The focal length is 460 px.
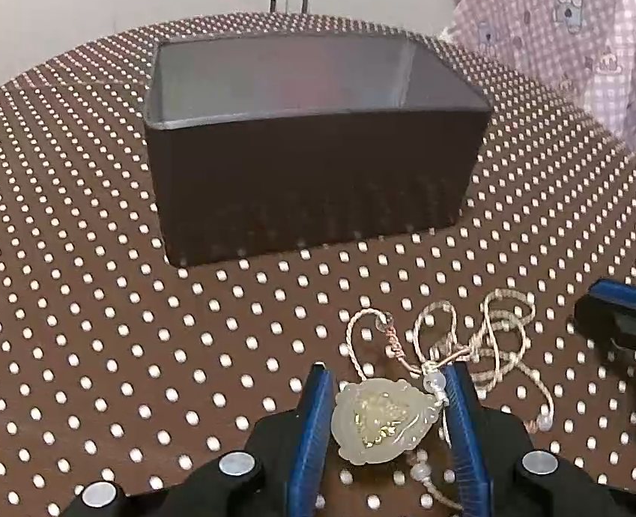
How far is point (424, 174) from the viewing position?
19.4 cm

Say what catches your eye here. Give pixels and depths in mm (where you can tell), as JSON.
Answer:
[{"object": "pale jade pendant", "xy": [378, 419], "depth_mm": 122}, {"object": "beaded cord necklace", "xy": [484, 345]}, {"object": "polka-dot table", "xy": [48, 324], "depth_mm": 164}, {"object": "open dark box", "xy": [312, 152], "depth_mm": 170}]

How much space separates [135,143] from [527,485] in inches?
10.36

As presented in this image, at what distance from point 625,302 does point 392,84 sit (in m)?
0.18

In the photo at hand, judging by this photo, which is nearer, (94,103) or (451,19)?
(94,103)

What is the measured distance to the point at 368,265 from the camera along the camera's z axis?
0.20m

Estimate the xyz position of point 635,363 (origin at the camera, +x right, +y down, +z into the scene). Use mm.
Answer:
(142, 48, 170)

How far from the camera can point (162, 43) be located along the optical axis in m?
0.20

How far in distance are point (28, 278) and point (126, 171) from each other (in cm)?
8.4

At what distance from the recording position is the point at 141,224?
20.8 cm

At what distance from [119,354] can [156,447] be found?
4.0cm

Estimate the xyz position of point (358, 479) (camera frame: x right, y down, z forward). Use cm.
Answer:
(1.1, 6.9, 13.4)

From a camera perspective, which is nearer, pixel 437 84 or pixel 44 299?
pixel 44 299

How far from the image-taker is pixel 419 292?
191 mm

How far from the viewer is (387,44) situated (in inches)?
9.34

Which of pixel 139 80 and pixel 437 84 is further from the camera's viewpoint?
pixel 139 80

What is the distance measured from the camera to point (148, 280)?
0.18 meters

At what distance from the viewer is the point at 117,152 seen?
24.9 centimetres
